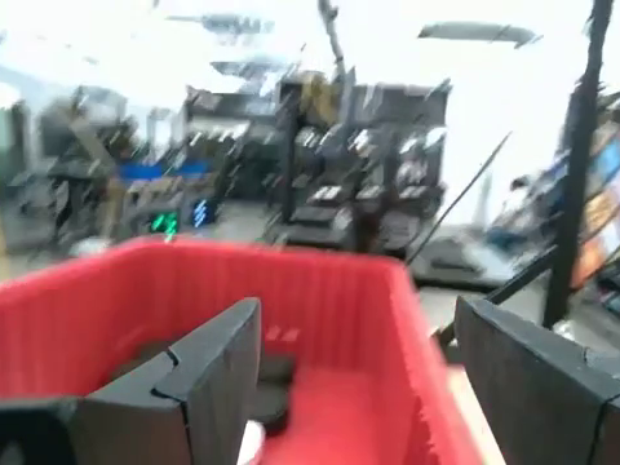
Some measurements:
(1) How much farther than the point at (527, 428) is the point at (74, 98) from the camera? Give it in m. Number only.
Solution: 4.59
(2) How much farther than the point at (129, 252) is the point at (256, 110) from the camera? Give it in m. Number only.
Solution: 5.07
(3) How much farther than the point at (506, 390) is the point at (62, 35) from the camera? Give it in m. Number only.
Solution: 4.45
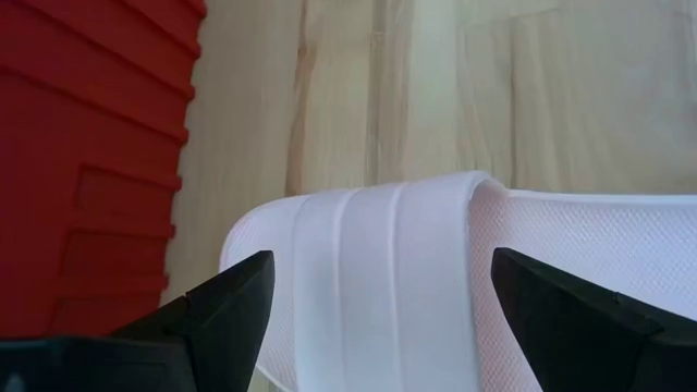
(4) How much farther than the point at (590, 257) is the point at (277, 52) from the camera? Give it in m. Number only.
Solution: 0.10
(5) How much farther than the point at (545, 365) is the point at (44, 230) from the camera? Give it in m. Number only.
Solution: 0.08
